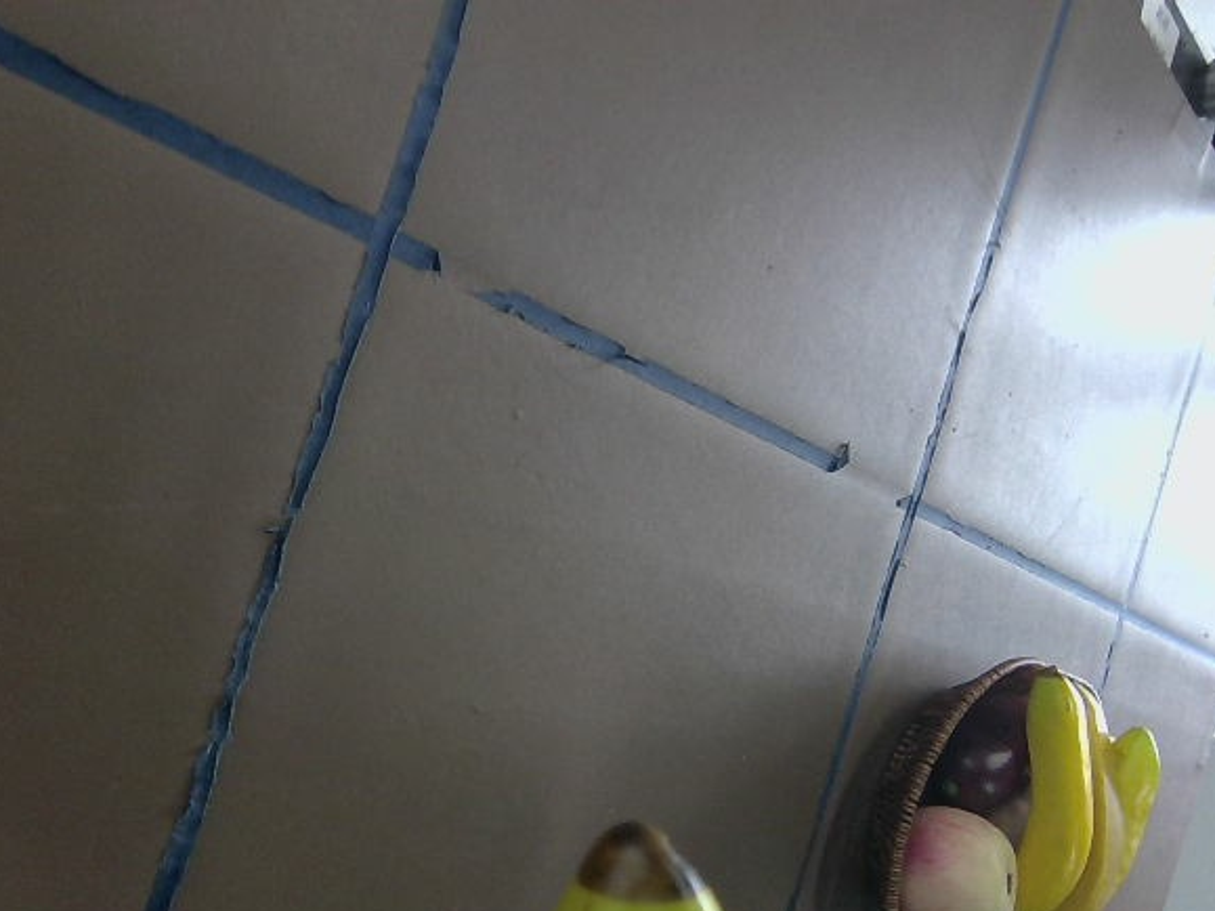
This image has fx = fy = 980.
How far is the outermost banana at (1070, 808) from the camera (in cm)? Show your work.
Actual span ≈ 3.7 cm
Endpoints: (1033, 804), (1094, 811)
Span in pixels = sqrt((1094 - 1033)^2 + (811 - 804)^2) = 61 px
Depth = focal length * actual span / span in pixels = 980 * 3.7 / 61 = 59.4 cm
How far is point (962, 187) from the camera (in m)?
0.585
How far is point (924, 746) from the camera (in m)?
0.608
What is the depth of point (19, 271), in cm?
27.6
